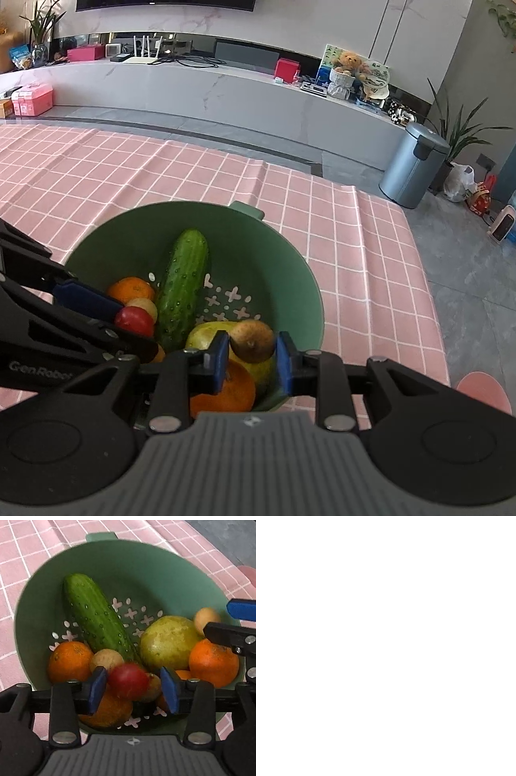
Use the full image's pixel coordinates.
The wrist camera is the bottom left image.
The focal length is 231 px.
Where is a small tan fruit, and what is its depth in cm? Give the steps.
Position in the image: (105, 658)
Opposite edges: (90, 668), (119, 653)
Span in pixels = √((119 − 90)² + (668 − 653)²) = 33 px
Physical span ≈ 2.5 cm
Distance from the camera = focal length × physical span / span in pixels = 231 × 2.5 / 33 = 17.5 cm
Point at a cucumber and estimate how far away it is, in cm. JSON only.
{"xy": [95, 617], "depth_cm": 19.7}
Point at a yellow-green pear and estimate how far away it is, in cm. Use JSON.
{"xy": [166, 641], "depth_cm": 19.4}
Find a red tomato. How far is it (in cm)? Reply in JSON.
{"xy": [128, 679], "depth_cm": 14.9}
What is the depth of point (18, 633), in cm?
14.5
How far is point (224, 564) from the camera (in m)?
0.385
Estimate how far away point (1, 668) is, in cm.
19.9
